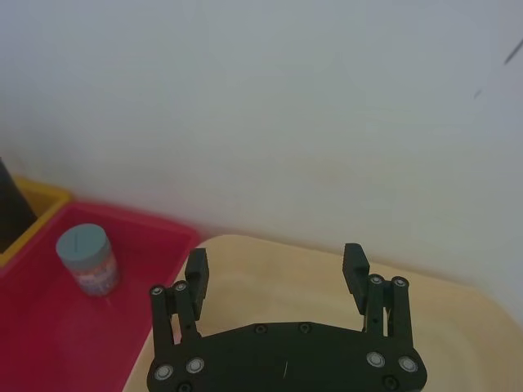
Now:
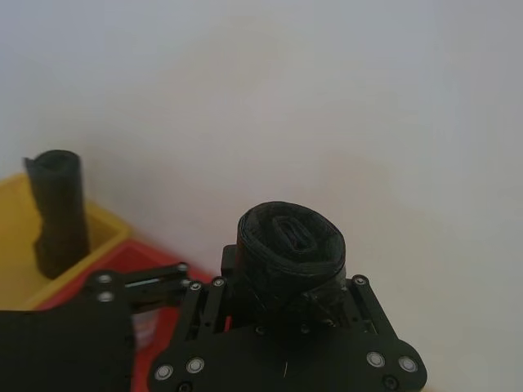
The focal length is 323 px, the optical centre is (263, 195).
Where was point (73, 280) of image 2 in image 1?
[23, 247]
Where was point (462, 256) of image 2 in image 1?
[341, 126]
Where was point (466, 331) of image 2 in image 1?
[370, 194]
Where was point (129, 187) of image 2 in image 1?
[51, 153]
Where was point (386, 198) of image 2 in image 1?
[262, 91]
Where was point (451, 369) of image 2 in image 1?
[372, 232]
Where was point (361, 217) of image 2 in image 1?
[250, 116]
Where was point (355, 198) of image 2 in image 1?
[238, 99]
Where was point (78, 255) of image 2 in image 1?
[26, 228]
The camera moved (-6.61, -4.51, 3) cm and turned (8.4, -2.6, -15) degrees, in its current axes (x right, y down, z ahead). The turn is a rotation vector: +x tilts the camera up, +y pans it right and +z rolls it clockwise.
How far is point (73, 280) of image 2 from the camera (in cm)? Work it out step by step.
Match in image 1: (23, 247)
Lens distortion: small
Without the rotation = (23, 247) rotated by (-8.4, 2.6, 15) degrees = (29, 232)
Parallax in y = 232 − 280 = -48 px
Pixels from centre = 232 − 195 = 37 px
Depth = (focal length × move down − pixels from centre × move ahead) ÷ parallax = (323 × (-4.51) − 37 × 3) ÷ (-48) = (-1456.73 − 111) ÷ (-48) = -1567.73 ÷ (-48) = 32.7 cm
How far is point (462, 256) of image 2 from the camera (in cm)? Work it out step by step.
Match in image 1: (341, 126)
Lens distortion: small
Without the rotation = (341, 126) rotated by (-8.4, 2.6, 15) degrees = (364, 197)
Parallax in x = 364 − 462 = -98 px
Pixels from centre = 364 − 263 = 101 px
Depth = (focal length × move right − pixels from centre × move ahead) ÷ parallax = (323 × (-6.61) − 101 × 3) ÷ (-98) = (-2135.03 − 303) ÷ (-98) = -2438.03 ÷ (-98) = 24.9 cm
